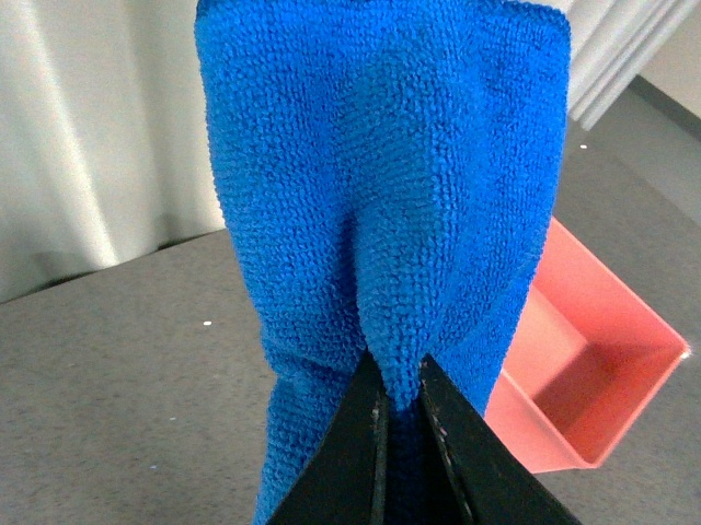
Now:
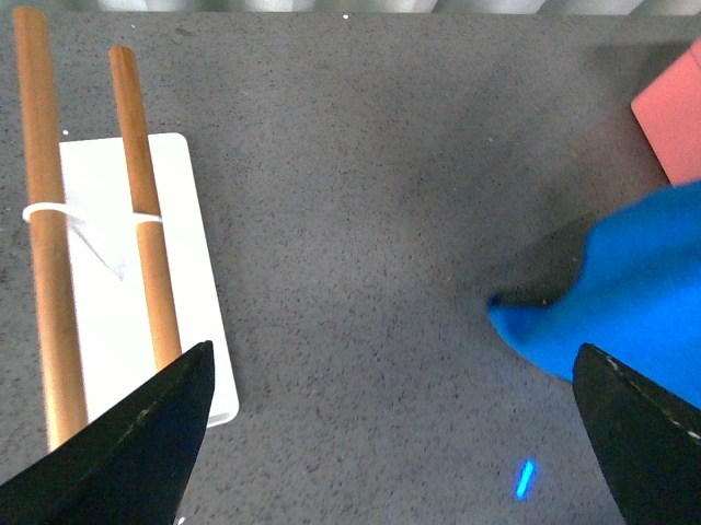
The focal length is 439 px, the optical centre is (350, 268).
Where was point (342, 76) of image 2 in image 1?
[28, 366]
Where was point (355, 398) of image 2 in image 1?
out of view
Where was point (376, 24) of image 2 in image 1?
[74, 291]
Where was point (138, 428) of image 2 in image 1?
on the gripper
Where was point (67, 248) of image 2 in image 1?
out of view
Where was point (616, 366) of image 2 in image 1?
on the gripper
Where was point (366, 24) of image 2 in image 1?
[62, 295]
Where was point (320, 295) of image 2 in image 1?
out of view
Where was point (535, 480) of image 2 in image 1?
out of view
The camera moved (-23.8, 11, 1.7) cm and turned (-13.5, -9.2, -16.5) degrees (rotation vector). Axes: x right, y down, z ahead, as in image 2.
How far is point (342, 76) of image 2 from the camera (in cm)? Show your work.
Match in image 1: (28, 366)
Lens distortion: small
With the camera's turn undone = (28, 366) rotated by (13.5, 9.2, 16.5) degrees = (127, 182)
Disparity in x = 127 − 342 = -215 px
Pixels from centre = 127 − 350 = -223 px
Depth = (focal length × move right − pixels from centre × move ahead) ÷ disparity = (439 × (-23.8) − (-223) × 1.7) ÷ (-215) = (-10448.2 − (-379.1)) ÷ (-215) = -10069.1 ÷ (-215) = 46.8 cm
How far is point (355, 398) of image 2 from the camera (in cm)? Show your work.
Match in image 1: out of view, so can't triangulate
Depth by eye ≈ 34.9 cm
